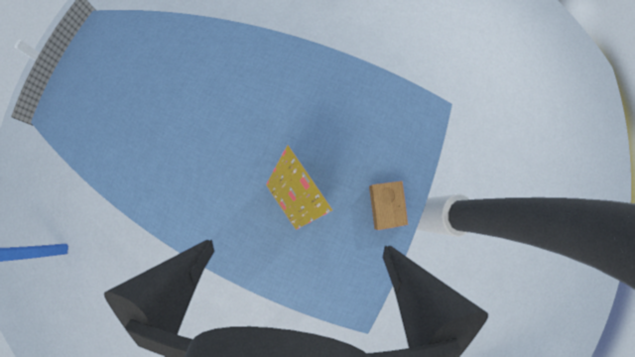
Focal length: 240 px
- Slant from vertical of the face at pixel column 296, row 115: 90 deg
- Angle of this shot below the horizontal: 82 deg
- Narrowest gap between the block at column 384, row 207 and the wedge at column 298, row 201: 0.089 metres
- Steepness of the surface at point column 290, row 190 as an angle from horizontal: 66 deg
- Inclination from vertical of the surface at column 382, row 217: 89 deg
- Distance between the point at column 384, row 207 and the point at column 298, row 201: 0.163 metres
